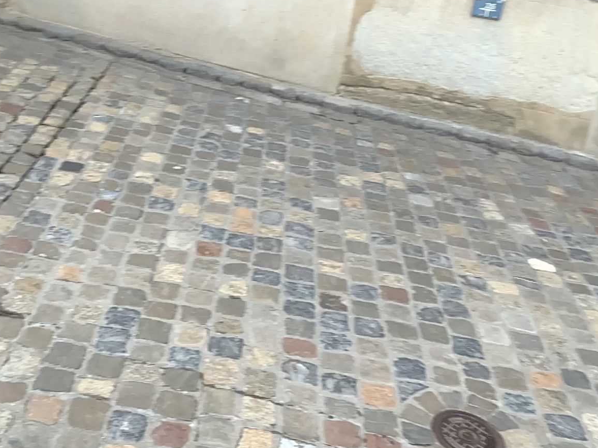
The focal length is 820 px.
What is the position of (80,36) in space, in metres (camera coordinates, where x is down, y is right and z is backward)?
(-1.03, -1.20, -4.44)

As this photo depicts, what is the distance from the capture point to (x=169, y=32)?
4389mm

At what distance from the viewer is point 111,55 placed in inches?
172

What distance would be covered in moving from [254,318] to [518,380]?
0.78 meters

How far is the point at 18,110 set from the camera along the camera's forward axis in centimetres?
346

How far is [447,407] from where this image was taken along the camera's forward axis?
2238mm

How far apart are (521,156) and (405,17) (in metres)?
0.95

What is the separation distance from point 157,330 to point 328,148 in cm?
178

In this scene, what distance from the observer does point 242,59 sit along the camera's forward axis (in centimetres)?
443

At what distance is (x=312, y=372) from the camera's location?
2.26 meters

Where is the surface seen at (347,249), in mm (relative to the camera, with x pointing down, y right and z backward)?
(90, 175, -2978)

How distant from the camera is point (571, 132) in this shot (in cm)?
449

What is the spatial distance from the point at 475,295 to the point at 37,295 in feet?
4.73

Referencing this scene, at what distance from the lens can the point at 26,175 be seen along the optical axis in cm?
296

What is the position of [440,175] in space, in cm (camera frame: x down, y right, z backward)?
(-23, 66, -383)

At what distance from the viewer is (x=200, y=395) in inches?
81.9
